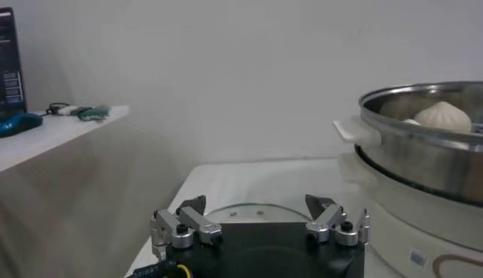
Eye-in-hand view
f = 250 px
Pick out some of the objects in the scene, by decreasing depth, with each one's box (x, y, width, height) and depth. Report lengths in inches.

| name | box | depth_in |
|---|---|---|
| glass lid | [205, 203, 106, 20] | 19.1 |
| blue computer mouse | [0, 113, 43, 24] | 17.5 |
| white steamed bun | [414, 101, 58, 32] | 15.3 |
| metal steamer pot | [334, 82, 149, 125] | 9.8 |

